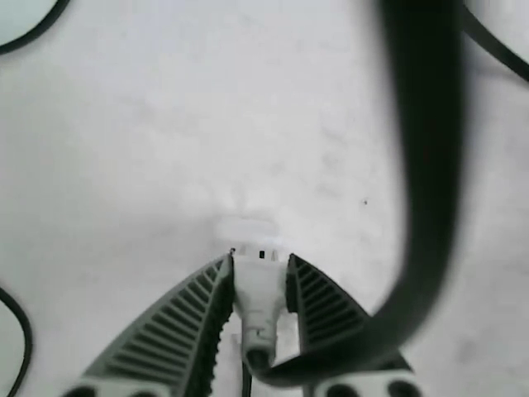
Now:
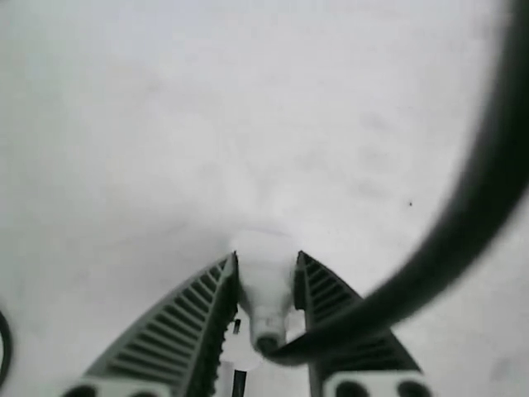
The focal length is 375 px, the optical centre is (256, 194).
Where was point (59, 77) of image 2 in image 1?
[70, 118]
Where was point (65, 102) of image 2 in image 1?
[75, 136]
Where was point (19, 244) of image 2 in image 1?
[42, 247]
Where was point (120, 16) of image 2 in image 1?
[111, 74]
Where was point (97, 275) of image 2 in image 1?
[102, 269]
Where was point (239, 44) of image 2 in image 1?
[195, 87]
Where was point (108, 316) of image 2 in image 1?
[112, 305]
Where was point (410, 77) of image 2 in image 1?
[320, 102]
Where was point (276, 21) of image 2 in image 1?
[219, 69]
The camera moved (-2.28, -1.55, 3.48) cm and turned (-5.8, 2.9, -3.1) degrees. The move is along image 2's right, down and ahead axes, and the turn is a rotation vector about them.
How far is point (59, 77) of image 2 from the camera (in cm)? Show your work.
Same point in image 1: (70, 118)
Lens distortion: small
Corrected for the turn = (70, 118) rotated by (5.8, -2.9, 3.1) degrees = (46, 64)
Parallax in x = 46 − 59 = -13 px
Pixels from centre = 46 − 256 = -210 px
Depth = (focal length × move right − pixels from centre × move ahead) / parallax = (375 × (-2.28) − (-210) × 3.48) / (-13) = (-855 − (-730.8)) / (-13) = -124.2 / (-13) = 9.6 cm
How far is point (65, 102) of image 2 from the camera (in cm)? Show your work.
Same point in image 1: (75, 136)
Lens distortion: small
Corrected for the turn = (75, 136) rotated by (5.8, -2.9, 3.1) degrees = (51, 83)
Parallax in y = 83 − 102 = -19 px
Pixels from centre = 83 − 194 = -111 px
Depth = (focal length × move down − pixels from centre × move ahead) / parallax = (375 × (-1.55) − (-111) × 3.48) / (-19) = (-581.25 − (-386.28)) / (-19) = -194.97 / (-19) = 10.3 cm
